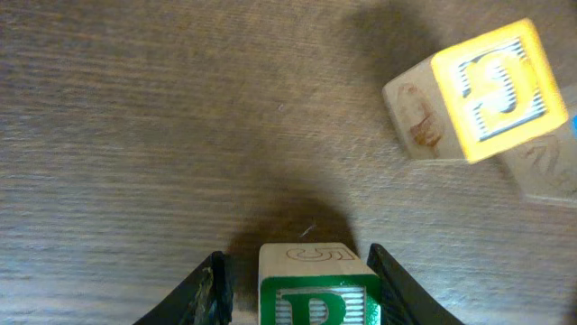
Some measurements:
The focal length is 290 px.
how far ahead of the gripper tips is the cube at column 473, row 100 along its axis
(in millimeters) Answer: 6
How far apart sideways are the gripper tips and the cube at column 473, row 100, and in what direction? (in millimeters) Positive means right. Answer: 50
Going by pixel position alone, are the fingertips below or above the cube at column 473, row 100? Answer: below
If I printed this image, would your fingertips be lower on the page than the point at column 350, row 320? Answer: no
